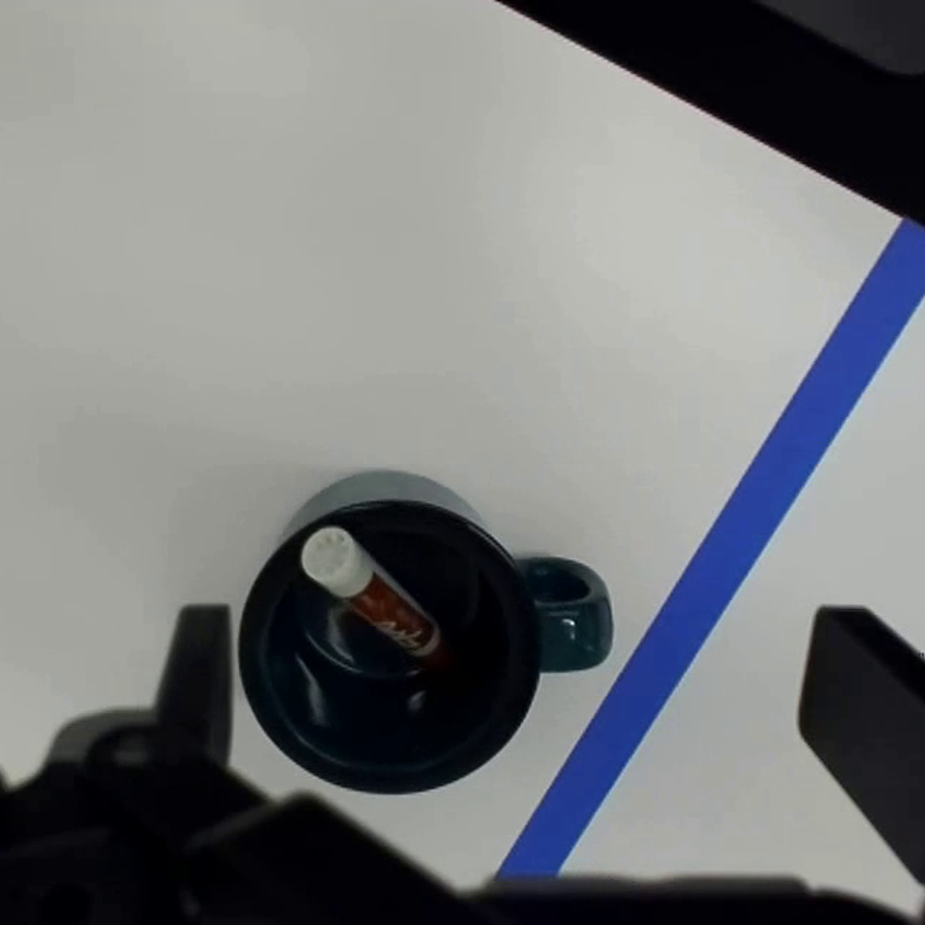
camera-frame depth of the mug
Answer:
approx. 39.2cm
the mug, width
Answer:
approx. 10.5cm
